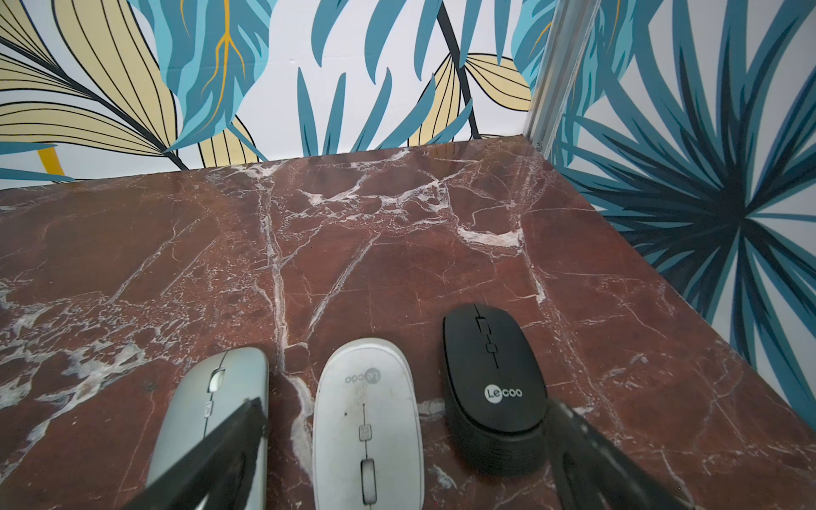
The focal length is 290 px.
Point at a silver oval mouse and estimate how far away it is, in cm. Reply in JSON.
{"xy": [228, 379], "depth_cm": 17.6}
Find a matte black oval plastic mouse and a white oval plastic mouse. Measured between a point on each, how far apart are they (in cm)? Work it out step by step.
Matte black oval plastic mouse: pixel (494, 381), depth ≈ 16.3 cm
White oval plastic mouse: pixel (366, 443), depth ≈ 14.8 cm
Offset in the image plane ≈ 7.5 cm
Depth offset = 16.3 - 14.8 = 1.5 cm
Total distance = √(offset in the image plane² + depth offset²) = √(7.5² + 1.5²) = 7.6 cm
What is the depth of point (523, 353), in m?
0.18
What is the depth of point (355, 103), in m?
0.40
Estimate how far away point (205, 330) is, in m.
0.22
